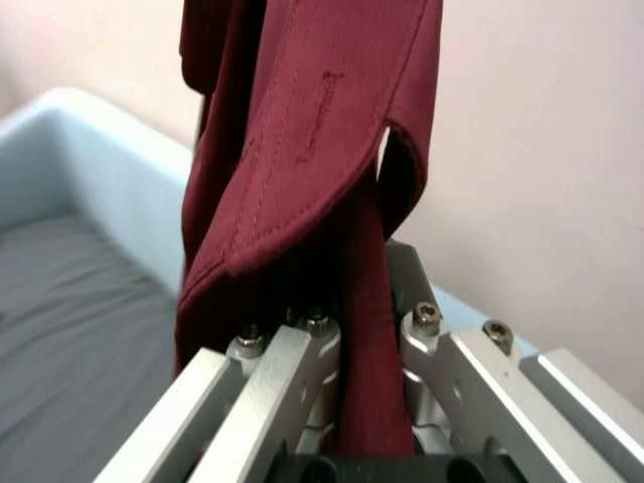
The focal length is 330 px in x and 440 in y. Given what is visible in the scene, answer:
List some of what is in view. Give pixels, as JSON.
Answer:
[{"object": "shirt", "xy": [301, 132]}]

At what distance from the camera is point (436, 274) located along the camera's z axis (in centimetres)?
71.2
